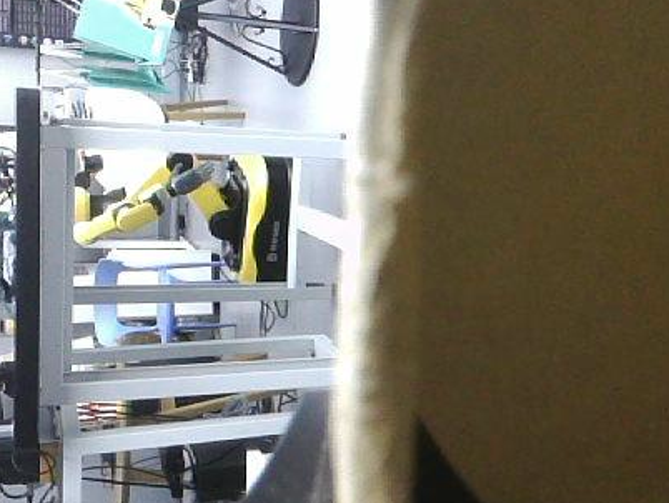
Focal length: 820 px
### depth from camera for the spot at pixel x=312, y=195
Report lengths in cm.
405.3 centimeters

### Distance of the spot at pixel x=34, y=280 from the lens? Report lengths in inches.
80.6 inches

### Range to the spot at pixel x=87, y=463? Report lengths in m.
2.530 meters

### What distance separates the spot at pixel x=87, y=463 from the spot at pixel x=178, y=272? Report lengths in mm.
3134 millimeters

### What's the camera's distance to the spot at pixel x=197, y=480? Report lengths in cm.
303.7 centimeters

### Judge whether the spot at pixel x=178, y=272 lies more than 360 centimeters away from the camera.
Yep

